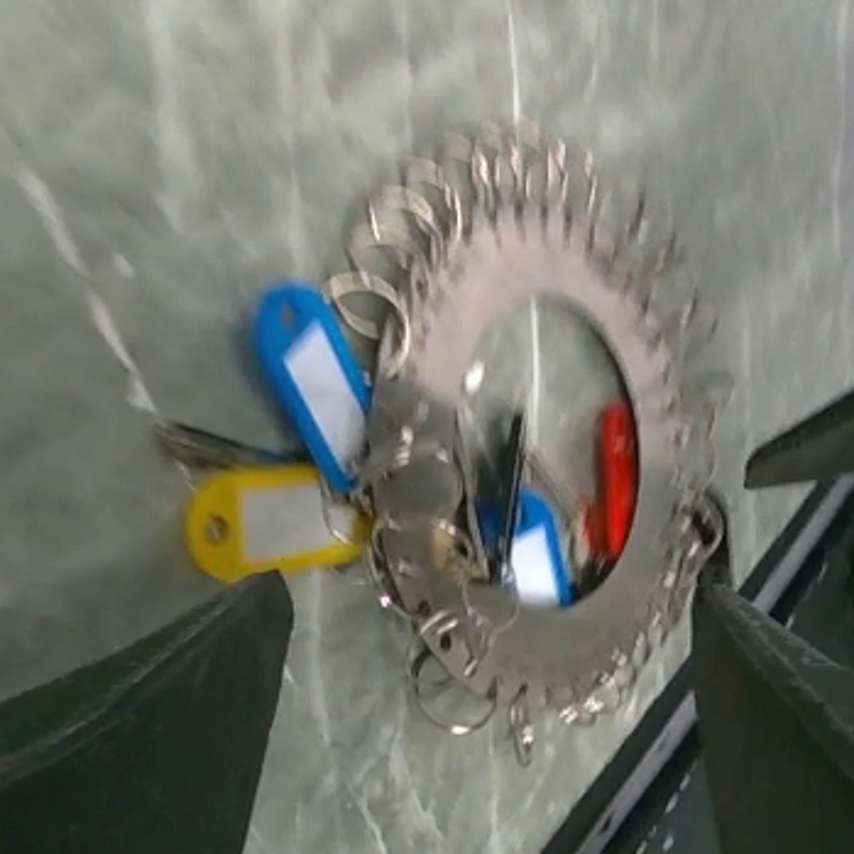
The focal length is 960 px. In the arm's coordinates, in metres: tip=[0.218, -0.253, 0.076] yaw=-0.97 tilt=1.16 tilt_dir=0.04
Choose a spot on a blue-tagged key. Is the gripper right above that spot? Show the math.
Blue-tagged key: at (311, 378)
Where the gripper would land: (232, 570)
Offset right in the image ≈ 0.013 m
Offset up in the image ≈ 0.040 m
Image right, in the arm's axes = (cos(yaw), sin(yaw)) = (cos(-0.97), sin(-0.97)) = (0.565, -0.825)
Image up, in the arm's axes = (-sin(yaw), cos(yaw)) = (0.825, 0.565)
Move = offset right · image right + offset up · image up = 0.013 · (0.565, -0.825) + 0.040 · (0.825, 0.565) = (0.040, 0.012) m
Goal = tip + move = (0.218, -0.253) + (0.040, 0.012) = (0.258, -0.241) m
Length of the move = √(0.040² + 0.012²) = 0.042 m
Lined up (within 0.02 m)? 0.042 ≥ 0.02, so no
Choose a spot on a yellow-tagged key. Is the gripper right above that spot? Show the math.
Yellow-tagged key: at (253, 524)
Where the gripper would land: (232, 570)
Offset right in the image ≈ 0.005 m
Offset up in the image ≈ 0.010 m
Image right, in the arm's axes = (cos(yaw), sin(yaw)) = (cos(-0.97), sin(-0.97)) = (0.565, -0.825)
Image up, in the arm's axes = (-sin(yaw), cos(yaw)) = (0.825, 0.565)
Move = offset right · image right + offset up · image up = 0.005 · (0.565, -0.825) + 0.010 · (0.825, 0.565) = (0.011, 0.002) m
Goal = tip + move = (0.218, -0.253) + (0.011, 0.002) = (0.229, -0.251) m
Length of the move = √(0.011² + 0.002²) = 0.011 m
Lined up (within 0.02 m)? 0.011 < 0.02, so yes
